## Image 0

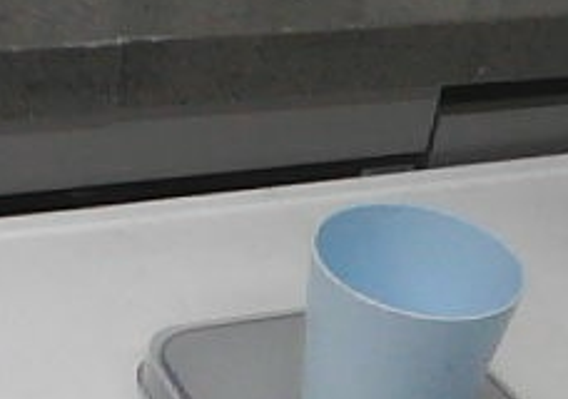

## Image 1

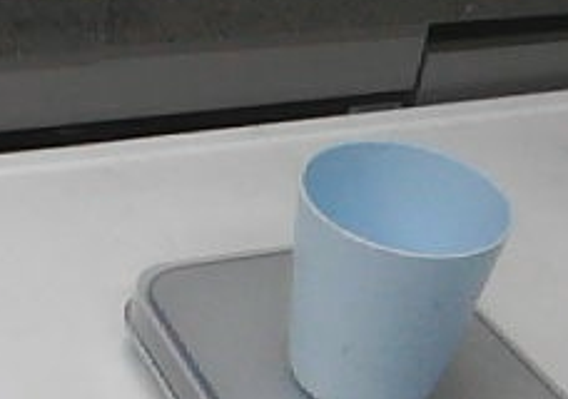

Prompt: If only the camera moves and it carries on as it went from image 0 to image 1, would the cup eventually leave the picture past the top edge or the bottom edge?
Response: the top edge

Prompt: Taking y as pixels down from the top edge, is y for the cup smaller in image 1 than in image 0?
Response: yes

